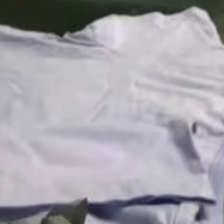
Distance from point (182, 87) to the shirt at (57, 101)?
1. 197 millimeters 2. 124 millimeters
2
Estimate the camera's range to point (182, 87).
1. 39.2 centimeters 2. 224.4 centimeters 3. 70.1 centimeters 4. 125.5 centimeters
1
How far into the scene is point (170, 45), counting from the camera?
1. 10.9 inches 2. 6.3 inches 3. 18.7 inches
3
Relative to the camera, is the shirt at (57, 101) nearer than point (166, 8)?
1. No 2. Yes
2
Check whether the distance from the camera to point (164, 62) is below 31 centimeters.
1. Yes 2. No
2
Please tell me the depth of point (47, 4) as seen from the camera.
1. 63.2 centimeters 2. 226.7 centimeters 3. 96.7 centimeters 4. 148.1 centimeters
1
